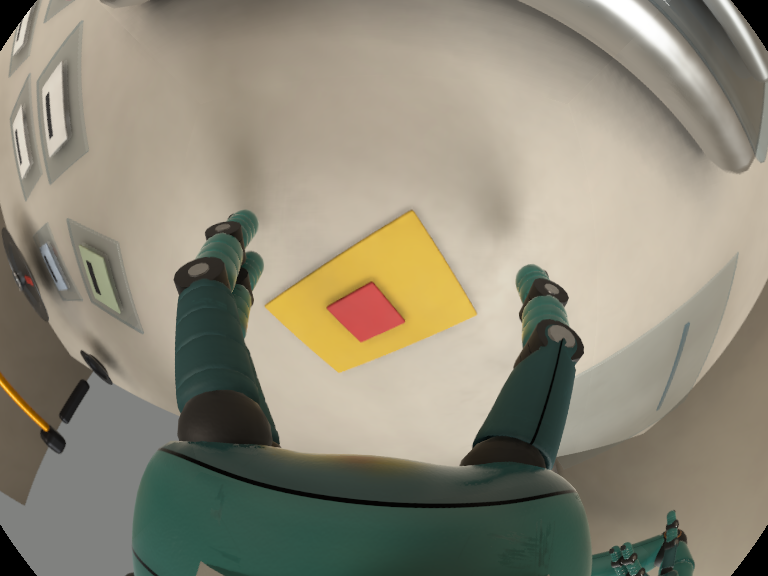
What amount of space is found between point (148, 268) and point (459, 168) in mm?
262

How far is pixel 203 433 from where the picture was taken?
0.108 ft

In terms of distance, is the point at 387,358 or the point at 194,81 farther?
the point at 387,358

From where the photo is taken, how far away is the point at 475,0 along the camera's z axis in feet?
0.245

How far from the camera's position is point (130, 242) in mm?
166

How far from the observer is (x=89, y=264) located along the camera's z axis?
0.172m

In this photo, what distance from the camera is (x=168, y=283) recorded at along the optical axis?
0.189 metres

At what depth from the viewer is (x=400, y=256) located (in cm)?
16.1

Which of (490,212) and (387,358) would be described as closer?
(490,212)

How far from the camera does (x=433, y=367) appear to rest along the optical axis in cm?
22.3

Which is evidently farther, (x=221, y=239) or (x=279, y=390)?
(x=279, y=390)

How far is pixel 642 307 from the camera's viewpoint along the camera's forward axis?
0.572ft

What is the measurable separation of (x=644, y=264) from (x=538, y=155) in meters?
0.143

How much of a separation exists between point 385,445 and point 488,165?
351mm

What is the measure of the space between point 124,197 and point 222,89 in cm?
13.2

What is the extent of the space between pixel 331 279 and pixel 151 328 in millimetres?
246

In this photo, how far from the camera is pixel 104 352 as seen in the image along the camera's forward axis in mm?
297

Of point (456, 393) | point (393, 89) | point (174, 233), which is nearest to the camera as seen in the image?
point (393, 89)

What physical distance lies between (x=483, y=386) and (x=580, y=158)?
0.210m

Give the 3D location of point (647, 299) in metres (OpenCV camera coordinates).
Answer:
(0.246, 0.011, 0.169)

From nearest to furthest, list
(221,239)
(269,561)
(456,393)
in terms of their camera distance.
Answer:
(269,561)
(221,239)
(456,393)

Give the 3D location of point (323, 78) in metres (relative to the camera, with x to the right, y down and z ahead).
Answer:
(-0.031, -0.106, 0.106)

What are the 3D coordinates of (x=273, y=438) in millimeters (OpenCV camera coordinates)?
(-29, 40, 60)
